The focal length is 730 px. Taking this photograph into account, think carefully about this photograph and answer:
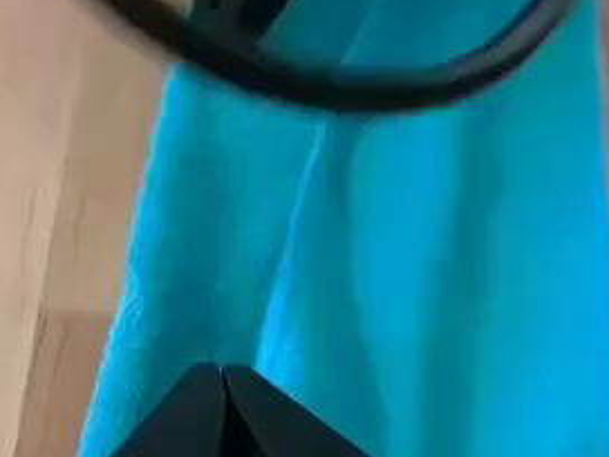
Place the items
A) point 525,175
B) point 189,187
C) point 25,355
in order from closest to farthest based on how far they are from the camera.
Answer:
point 25,355
point 189,187
point 525,175

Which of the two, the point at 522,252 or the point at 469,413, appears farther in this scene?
the point at 522,252

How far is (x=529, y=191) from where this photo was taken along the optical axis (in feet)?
0.780

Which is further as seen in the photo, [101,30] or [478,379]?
[101,30]

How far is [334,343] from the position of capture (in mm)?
200

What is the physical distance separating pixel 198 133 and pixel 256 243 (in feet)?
0.131

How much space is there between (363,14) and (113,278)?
0.121 metres

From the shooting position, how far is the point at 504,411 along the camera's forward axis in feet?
0.668

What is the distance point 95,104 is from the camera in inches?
8.99

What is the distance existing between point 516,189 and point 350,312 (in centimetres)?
6.8

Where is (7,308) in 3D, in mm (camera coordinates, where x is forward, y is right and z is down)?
(193, -84, 22)

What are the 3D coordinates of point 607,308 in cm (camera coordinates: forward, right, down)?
(22.5, 8.5, 2.3)

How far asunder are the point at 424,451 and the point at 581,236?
8.4cm

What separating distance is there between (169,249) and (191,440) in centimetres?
13.2

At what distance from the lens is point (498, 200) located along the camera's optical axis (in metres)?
0.233

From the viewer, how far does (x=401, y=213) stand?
0.736 ft

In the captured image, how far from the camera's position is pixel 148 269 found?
7.93 inches

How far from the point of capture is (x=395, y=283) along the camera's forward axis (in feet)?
0.702

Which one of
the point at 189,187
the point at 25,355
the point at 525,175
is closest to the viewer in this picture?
the point at 25,355

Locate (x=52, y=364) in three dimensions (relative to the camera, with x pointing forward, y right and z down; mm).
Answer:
(189, -69, 37)

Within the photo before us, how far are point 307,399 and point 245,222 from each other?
54mm

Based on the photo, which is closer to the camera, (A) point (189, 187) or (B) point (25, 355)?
(B) point (25, 355)

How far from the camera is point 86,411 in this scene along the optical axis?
18.5 cm
